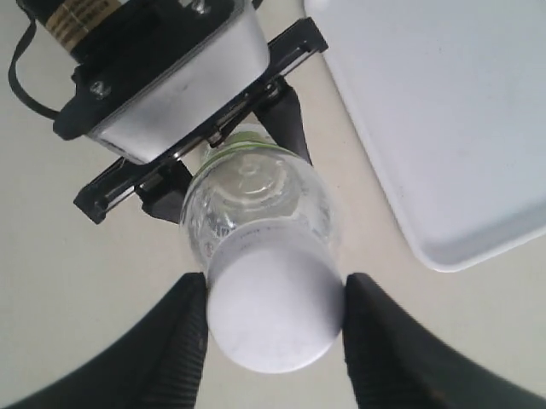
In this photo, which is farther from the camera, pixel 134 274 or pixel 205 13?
pixel 134 274

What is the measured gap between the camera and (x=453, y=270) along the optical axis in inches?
13.53

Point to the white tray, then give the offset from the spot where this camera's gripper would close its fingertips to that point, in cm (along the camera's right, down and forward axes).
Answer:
[444,112], offset (13.9, -9.4, 22.4)

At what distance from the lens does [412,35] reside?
13.39 inches

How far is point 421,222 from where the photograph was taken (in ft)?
1.14

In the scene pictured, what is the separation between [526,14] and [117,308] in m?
0.41

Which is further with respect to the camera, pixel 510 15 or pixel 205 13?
pixel 510 15

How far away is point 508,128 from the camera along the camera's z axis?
1.151ft

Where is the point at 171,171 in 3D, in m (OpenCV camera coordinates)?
(-0.058, -0.009, 0.246)

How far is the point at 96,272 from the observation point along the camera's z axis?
33.1 cm

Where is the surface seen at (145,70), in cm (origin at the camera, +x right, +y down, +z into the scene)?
(-4.4, -4.1, 14.8)

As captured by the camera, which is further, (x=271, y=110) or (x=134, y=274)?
(x=134, y=274)

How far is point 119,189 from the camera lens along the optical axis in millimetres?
240

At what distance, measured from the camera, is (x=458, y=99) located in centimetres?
34.4

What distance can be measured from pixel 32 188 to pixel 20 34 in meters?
0.12

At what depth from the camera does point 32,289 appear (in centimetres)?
33.1

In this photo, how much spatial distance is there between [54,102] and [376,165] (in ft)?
0.86

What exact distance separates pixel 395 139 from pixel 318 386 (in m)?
0.30

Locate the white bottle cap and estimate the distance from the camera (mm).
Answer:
(273,308), 95 mm
